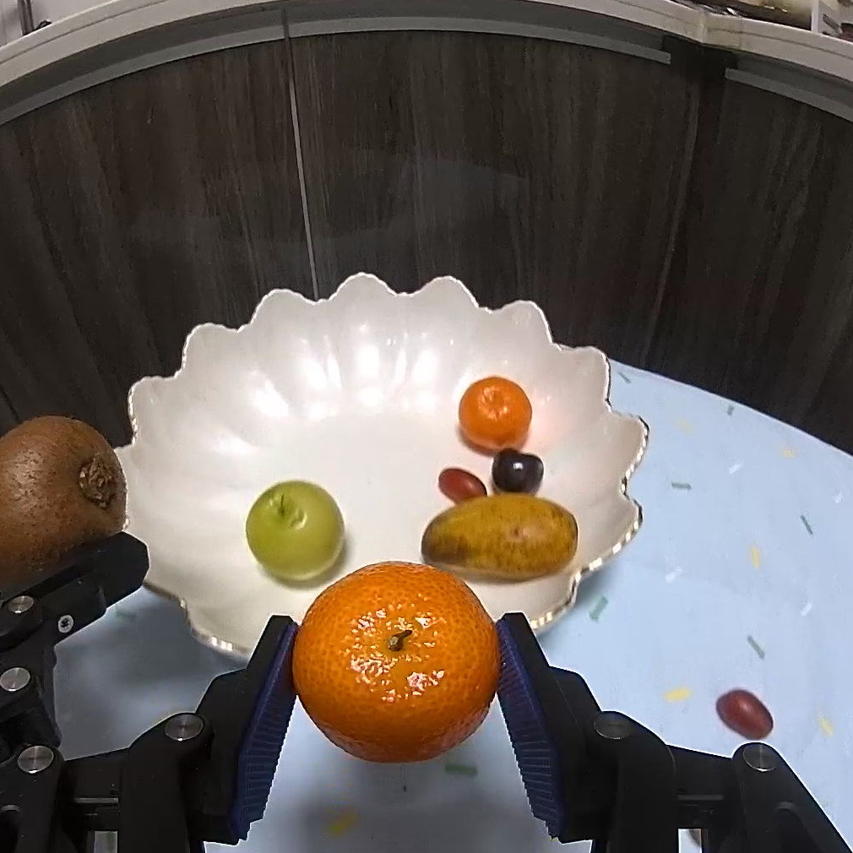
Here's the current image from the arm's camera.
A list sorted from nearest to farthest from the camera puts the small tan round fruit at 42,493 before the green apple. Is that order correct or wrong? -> Correct.
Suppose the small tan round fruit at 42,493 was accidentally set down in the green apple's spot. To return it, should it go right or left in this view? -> Left.
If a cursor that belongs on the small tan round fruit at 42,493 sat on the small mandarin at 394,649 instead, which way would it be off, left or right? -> Right.
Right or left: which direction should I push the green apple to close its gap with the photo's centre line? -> Right.
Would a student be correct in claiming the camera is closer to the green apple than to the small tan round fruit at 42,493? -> No.
